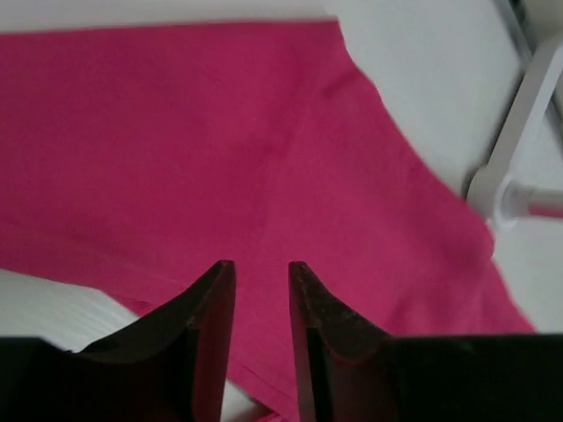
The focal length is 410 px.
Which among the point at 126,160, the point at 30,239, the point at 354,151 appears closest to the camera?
the point at 30,239

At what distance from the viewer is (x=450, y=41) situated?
34.0 centimetres

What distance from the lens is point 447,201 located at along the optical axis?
1.114 ft

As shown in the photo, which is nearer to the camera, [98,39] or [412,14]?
[98,39]

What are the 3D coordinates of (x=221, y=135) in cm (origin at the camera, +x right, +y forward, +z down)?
(-3.2, 22.3, -4.1)

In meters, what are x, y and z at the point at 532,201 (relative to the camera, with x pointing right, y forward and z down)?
(0.209, 0.342, -0.008)

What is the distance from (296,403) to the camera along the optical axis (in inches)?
10.54

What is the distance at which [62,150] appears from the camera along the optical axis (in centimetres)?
18.1

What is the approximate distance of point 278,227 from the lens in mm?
252

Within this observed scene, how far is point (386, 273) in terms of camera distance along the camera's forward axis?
0.32 m

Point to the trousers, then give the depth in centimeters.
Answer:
[147, 123], 20.1 centimeters

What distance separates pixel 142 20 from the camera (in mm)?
198

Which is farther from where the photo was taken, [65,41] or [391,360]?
[65,41]

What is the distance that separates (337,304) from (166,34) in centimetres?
16.7

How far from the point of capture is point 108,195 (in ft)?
0.63

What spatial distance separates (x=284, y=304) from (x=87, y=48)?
17.8 cm

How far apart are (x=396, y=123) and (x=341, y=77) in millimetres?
67

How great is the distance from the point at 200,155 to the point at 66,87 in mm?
69
